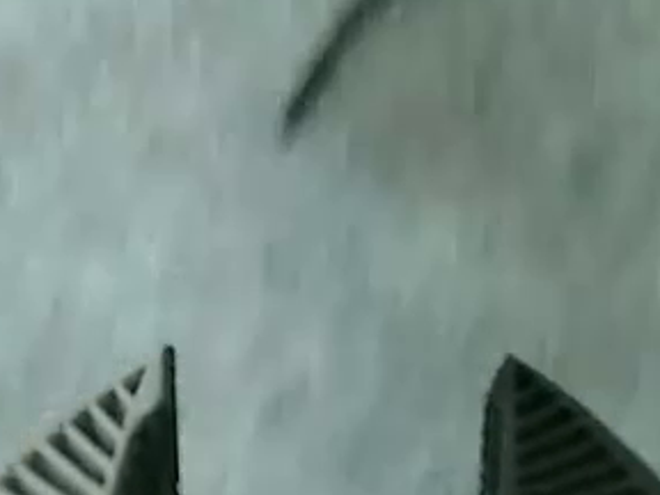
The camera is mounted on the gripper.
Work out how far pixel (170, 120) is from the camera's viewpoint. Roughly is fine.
0.21 metres
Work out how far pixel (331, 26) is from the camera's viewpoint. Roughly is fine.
0.21 metres
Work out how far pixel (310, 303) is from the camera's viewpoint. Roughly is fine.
0.21 metres
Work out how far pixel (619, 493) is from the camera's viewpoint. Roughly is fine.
0.10 metres
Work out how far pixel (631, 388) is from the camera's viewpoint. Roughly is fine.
0.21 metres
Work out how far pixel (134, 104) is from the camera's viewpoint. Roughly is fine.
0.21 metres
